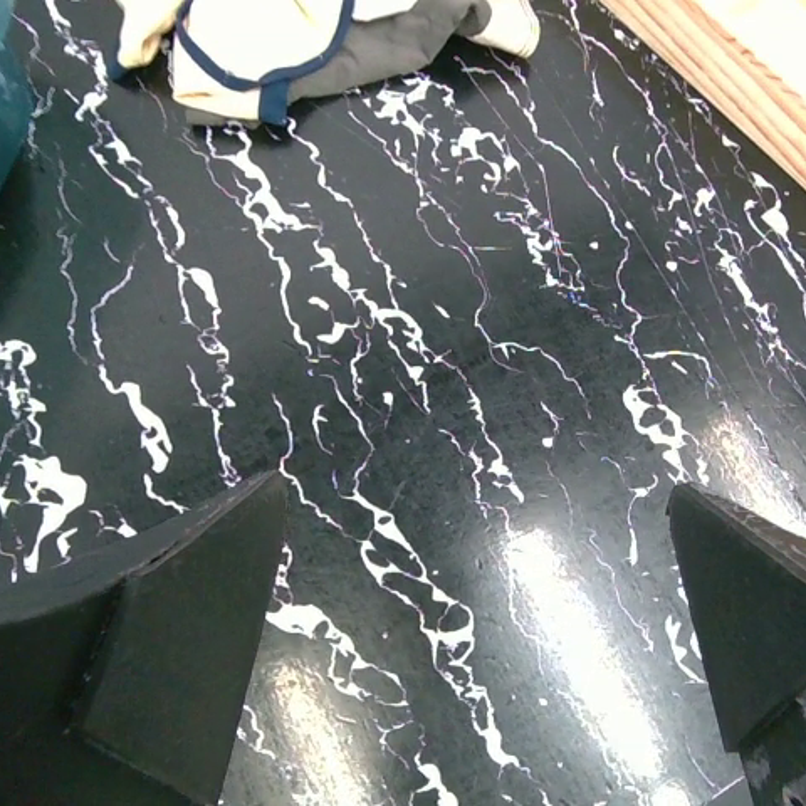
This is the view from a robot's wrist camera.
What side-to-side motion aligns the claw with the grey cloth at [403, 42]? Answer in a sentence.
With respect to the gripper tips, the lateral displacement of the grey cloth is 5.4 centimetres left.
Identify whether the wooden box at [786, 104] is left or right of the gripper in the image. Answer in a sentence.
The lateral correction needed for the wooden box is to the right.
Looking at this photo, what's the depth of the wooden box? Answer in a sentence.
The camera sees the wooden box at a depth of 39.1 centimetres.
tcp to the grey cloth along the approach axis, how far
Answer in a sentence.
Ignoring sideways offset, the grey cloth is ahead of the fingertips along the tool axis by 35.7 centimetres.
